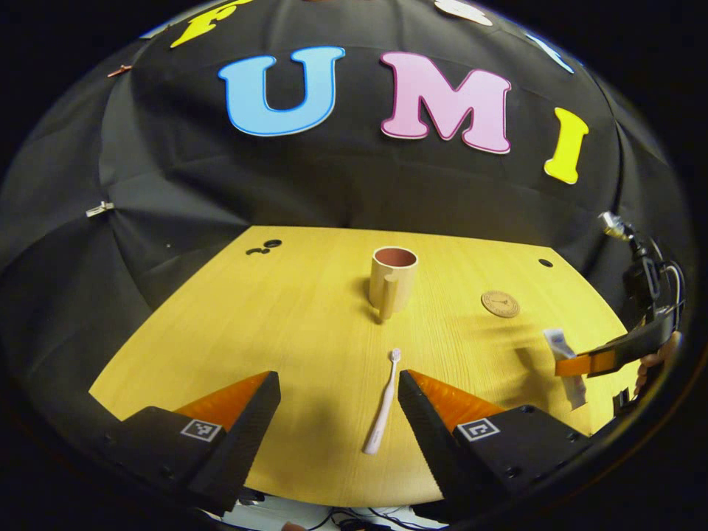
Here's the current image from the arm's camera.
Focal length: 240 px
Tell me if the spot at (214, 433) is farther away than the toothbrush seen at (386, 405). No.
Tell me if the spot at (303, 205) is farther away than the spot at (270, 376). Yes.
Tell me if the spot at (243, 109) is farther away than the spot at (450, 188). No.
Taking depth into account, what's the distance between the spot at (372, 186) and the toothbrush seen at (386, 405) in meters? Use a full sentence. The spot at (372, 186) and the toothbrush seen at (386, 405) sit about 0.577 metres from each other.
